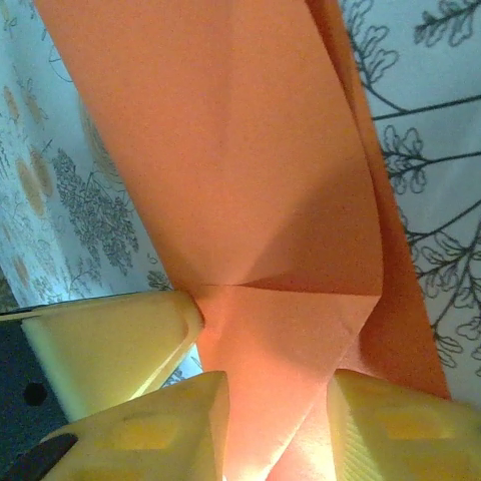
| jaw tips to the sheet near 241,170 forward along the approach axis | 2.2 cm |
